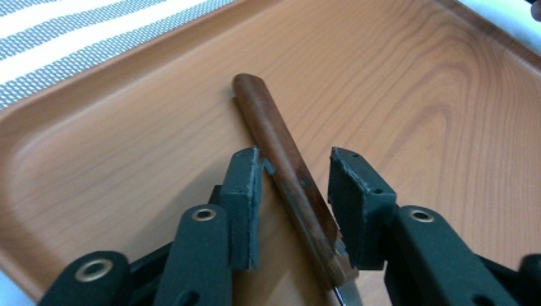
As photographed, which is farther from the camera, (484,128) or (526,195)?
(484,128)

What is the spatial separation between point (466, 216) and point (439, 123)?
0.063m

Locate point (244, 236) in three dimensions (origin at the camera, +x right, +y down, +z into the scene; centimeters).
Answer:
(-0.6, 2.2, 7.1)

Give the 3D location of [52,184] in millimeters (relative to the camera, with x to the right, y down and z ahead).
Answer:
(-73, 11, 93)

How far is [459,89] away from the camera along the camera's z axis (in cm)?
20.7

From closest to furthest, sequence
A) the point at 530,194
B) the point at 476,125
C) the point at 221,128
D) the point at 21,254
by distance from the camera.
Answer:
the point at 21,254
the point at 221,128
the point at 530,194
the point at 476,125

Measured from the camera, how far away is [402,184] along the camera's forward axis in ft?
0.460

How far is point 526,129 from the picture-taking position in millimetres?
206

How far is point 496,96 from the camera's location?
0.721 ft

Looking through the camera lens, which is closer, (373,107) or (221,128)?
(221,128)

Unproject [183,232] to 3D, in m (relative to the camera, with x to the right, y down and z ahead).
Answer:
(-0.019, 0.018, 0.061)

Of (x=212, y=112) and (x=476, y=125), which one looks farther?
(x=476, y=125)

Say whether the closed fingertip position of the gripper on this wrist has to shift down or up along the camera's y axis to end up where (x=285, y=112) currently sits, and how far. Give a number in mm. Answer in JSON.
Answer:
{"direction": "up", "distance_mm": 27}

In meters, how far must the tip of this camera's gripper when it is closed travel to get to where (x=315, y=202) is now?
0.023

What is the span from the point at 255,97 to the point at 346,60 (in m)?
0.098

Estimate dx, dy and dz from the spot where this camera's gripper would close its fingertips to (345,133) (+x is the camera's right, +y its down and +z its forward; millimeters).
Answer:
(30, -17, 34)

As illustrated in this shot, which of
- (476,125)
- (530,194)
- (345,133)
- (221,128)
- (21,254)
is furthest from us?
(476,125)

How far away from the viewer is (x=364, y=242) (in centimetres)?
7.4

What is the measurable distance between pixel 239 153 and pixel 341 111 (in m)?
0.084

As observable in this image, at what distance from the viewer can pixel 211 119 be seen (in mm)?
126

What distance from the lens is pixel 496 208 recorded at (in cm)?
15.1

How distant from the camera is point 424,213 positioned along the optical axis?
0.068m

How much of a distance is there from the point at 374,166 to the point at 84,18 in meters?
0.167

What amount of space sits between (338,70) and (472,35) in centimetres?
19.5

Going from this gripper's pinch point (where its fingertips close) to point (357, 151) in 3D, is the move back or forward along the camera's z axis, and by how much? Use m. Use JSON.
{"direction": "forward", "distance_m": 0.031}

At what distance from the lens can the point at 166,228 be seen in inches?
3.80

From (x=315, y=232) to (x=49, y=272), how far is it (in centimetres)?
8.0
